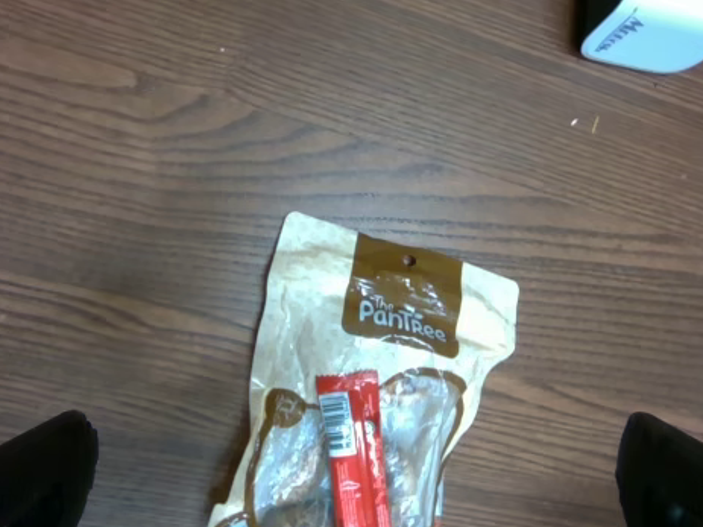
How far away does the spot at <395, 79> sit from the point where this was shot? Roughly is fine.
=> Approx. 31 cm
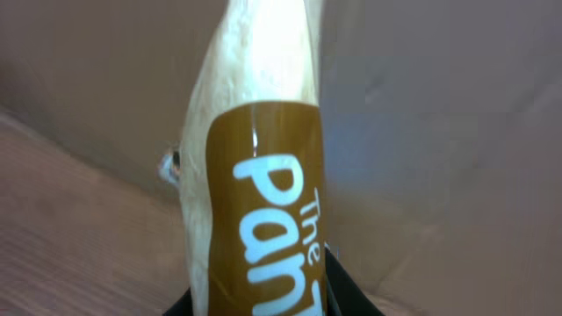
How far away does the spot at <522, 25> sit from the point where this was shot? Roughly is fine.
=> Approx. 18 cm
